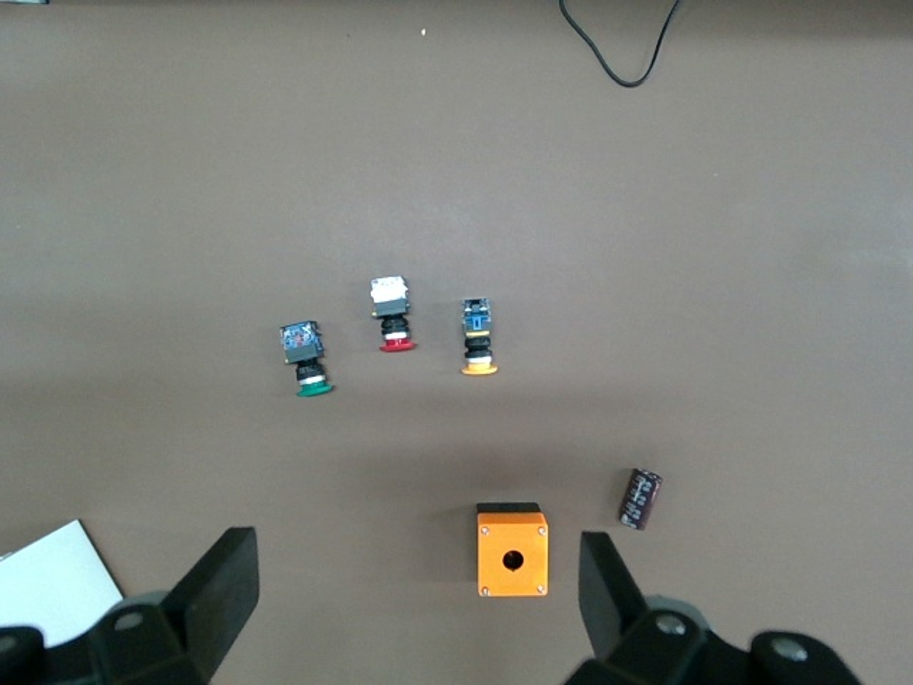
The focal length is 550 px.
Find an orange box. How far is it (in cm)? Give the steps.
Location: (511, 531)
Endpoints: (512, 503), (512, 595)
Apparent size = 595 − 503 = 92 px
True size ≈ 9.6 cm
Depth = focal length × true size ÷ apparent size = 550 × 9.6 ÷ 92 = 57.4 cm
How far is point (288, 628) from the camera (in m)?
0.64
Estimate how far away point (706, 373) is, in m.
0.62
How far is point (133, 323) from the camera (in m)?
0.61
